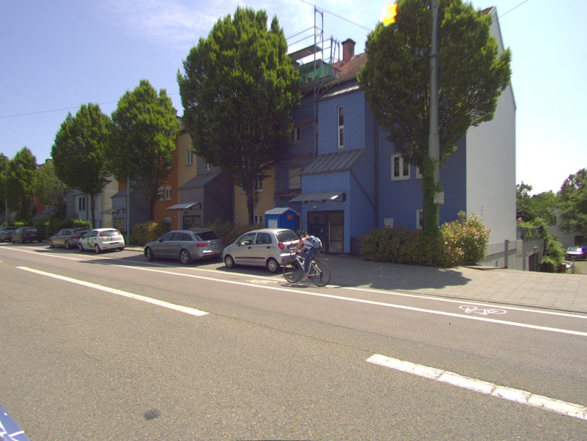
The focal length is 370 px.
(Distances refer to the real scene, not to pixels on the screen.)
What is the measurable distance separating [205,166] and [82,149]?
47.5 ft

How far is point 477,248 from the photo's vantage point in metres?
14.9

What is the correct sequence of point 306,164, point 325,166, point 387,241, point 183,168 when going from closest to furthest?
point 387,241, point 325,166, point 306,164, point 183,168

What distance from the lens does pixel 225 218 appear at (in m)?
25.6

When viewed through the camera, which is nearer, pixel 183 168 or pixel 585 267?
pixel 183 168

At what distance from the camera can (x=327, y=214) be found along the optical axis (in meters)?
17.8

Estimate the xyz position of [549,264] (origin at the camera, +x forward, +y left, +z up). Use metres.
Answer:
(33.84, -22.87, -3.83)

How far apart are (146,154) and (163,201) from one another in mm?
7010

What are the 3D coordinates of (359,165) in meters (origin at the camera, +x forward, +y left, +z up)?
(17.76, -3.16, 2.59)

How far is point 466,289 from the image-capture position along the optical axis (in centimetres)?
962

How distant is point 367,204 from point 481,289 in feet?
29.9

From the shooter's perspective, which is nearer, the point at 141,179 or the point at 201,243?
the point at 201,243

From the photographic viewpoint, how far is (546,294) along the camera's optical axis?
8913 mm

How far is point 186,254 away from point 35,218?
39.8 meters

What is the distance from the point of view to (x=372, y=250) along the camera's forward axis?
14778mm

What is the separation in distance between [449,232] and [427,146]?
352 centimetres

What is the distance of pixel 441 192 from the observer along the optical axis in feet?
44.3

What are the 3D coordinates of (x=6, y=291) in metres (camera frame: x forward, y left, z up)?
(8.13, 6.60, -1.58)

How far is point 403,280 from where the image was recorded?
432 inches

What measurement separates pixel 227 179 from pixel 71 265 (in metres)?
13.1

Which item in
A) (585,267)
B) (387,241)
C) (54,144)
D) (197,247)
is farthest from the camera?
(585,267)

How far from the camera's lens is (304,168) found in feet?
71.9
